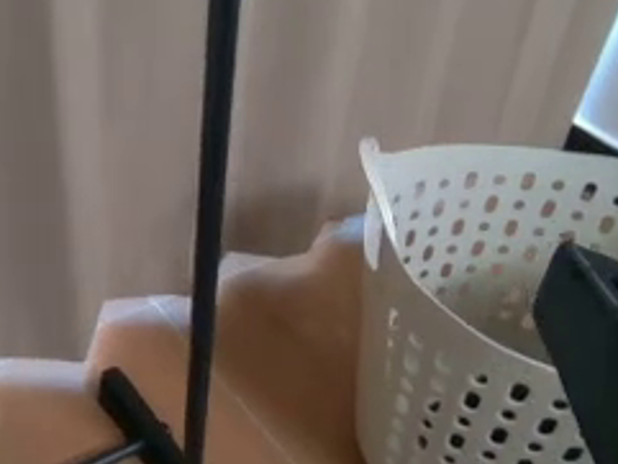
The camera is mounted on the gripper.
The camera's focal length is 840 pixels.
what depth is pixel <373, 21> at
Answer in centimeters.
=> 109.0 centimeters.
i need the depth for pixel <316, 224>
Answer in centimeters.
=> Around 123.3 centimeters.
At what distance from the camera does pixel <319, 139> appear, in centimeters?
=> Roughly 112.9 centimeters.
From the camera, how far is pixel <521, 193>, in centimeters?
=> 103.7 centimeters.
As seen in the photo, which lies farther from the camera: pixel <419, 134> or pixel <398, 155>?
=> Pixel <419, 134> is farther.
